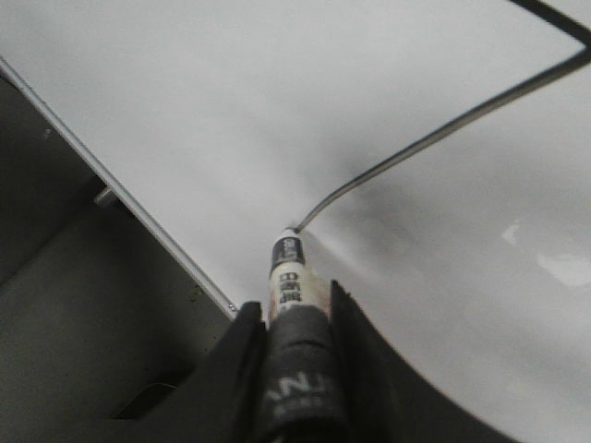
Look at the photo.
Relative to the camera, the surface at x=201, y=282 sits at a depth of thirty-two centimetres.
The surface at x=18, y=304 has a depth from the camera of one hundred fourteen centimetres.
The estimated depth of the surface at x=121, y=22 from the camera is twenty-five centimetres.
The straight-line distance between the surface at x=121, y=22 and the surface at x=201, y=282 is seventeen centimetres.
